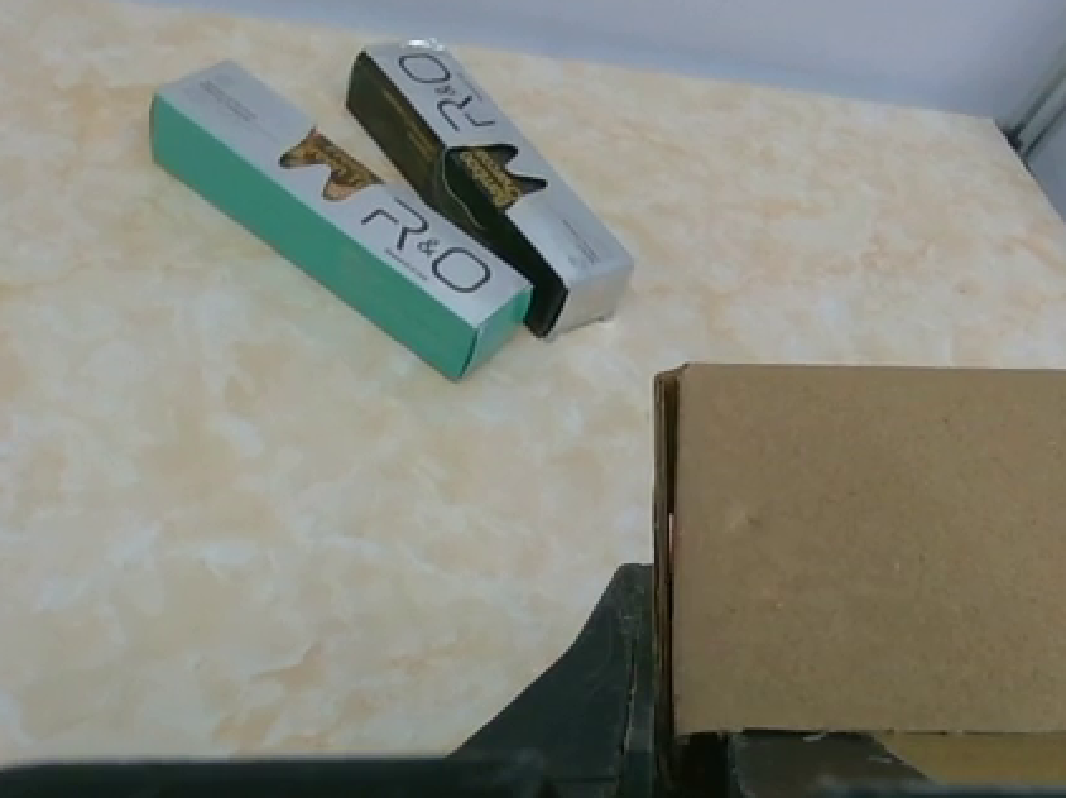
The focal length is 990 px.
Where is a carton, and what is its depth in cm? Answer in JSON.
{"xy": [1031, 577], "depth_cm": 9.4}
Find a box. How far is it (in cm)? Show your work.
Location: (228, 135)
Edge pixels: (164, 88), (503, 340)
Size in pixels = √((503 − 164)² + (340 − 88)²) = 422 px
Physical size ≈ 19.1 cm
Depth = focal length × physical size / size in pixels = 990 × 19.1 / 422 = 44.8 cm
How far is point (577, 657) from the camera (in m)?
0.106
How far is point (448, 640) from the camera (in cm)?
39.6
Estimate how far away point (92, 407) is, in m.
0.392
